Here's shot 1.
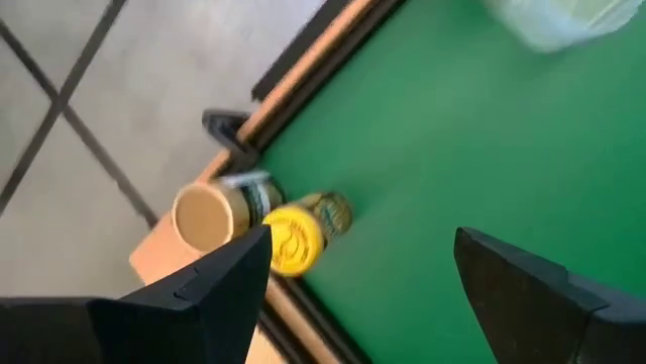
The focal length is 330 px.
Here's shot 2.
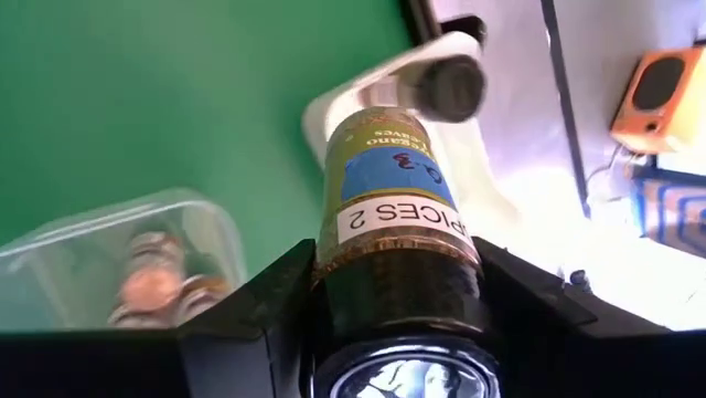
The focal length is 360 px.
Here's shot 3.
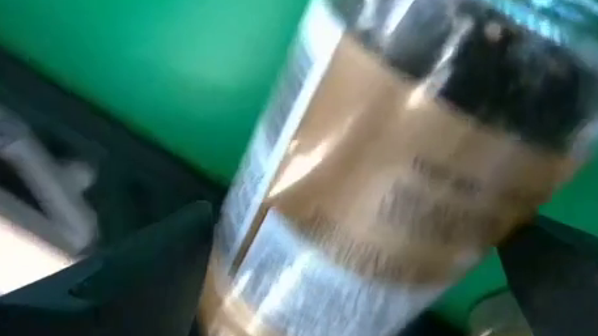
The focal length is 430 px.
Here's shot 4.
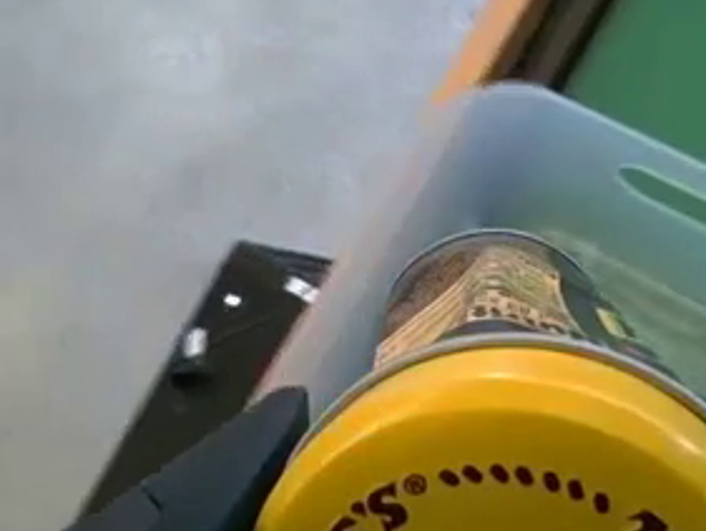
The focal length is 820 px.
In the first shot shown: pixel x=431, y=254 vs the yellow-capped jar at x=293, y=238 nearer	yellow-capped jar at x=293, y=238
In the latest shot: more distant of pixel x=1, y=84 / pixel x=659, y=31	pixel x=1, y=84
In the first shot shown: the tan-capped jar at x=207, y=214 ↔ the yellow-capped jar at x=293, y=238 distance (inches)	2.8
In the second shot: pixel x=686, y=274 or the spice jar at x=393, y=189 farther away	pixel x=686, y=274
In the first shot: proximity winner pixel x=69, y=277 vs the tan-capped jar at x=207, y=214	tan-capped jar at x=207, y=214
